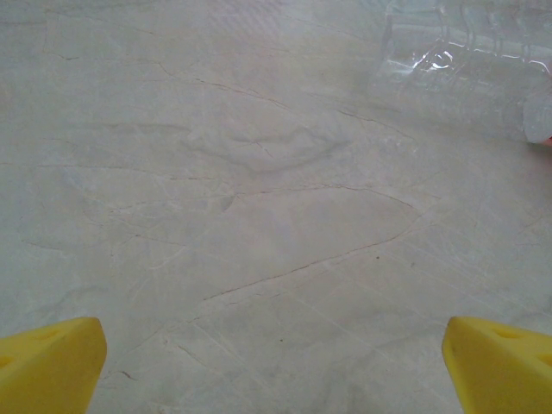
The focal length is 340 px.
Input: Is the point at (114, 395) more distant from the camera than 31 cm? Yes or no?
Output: no
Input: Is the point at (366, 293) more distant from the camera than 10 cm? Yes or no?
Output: yes
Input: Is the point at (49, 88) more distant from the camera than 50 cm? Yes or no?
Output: no
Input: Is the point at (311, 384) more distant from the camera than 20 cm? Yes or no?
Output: no
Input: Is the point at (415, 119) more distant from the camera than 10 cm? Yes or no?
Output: yes
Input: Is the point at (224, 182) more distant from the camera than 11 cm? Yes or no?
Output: yes
